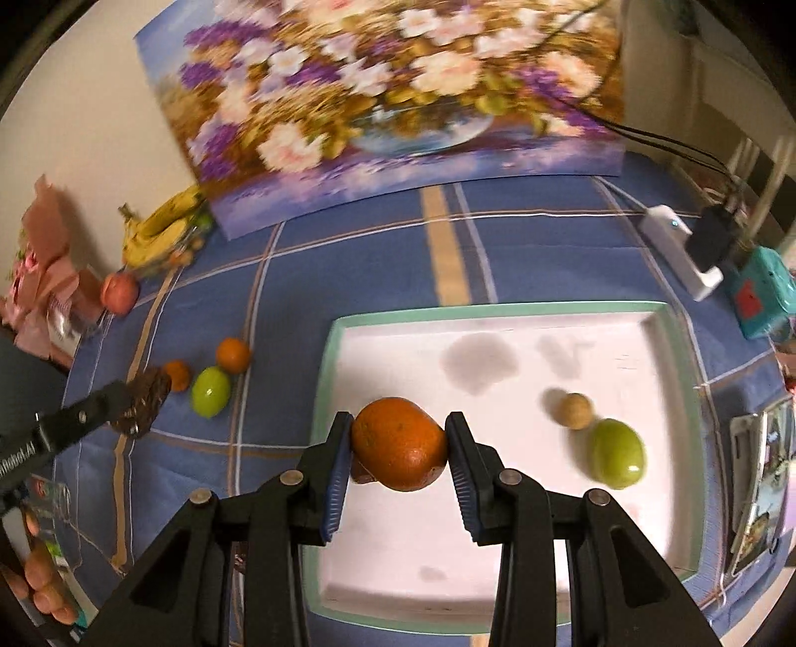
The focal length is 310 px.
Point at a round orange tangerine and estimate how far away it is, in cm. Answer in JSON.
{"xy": [398, 443], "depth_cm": 9.8}
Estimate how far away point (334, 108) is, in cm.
26.4
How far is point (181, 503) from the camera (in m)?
0.220
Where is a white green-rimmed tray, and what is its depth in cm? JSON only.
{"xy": [498, 307], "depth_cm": 21.8}
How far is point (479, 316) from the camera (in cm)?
22.8
